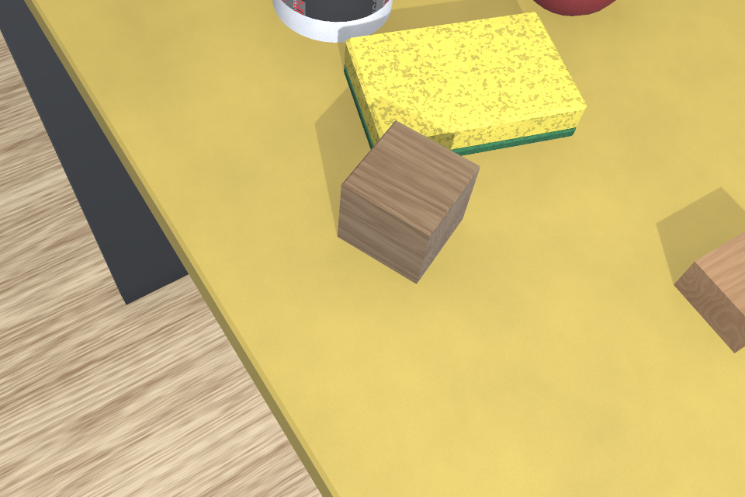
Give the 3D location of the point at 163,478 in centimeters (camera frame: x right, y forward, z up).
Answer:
(-26.1, 93.8, -28.7)

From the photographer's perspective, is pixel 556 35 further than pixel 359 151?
Yes

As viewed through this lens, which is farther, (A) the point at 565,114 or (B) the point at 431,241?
(A) the point at 565,114

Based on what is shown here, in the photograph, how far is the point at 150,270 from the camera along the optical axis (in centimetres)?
102.0

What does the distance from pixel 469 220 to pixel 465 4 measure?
152 mm

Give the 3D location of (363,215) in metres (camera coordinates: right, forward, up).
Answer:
(-0.004, 0.326, 0.014)

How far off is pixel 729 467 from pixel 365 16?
282 millimetres

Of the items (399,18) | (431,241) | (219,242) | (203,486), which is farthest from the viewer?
(203,486)

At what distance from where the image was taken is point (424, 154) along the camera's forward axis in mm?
328

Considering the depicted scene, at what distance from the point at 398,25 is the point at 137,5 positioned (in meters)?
0.147

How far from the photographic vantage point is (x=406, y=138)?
13.06 inches

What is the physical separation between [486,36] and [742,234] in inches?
6.32

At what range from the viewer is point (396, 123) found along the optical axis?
1.101ft

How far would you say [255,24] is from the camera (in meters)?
0.421

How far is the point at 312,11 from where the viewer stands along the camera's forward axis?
0.401 m

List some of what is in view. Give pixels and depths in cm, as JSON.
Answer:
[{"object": "sponge", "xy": [465, 84], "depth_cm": 37.8}]

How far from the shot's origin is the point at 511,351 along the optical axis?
33.1 cm

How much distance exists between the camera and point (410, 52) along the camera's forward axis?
15.20 inches
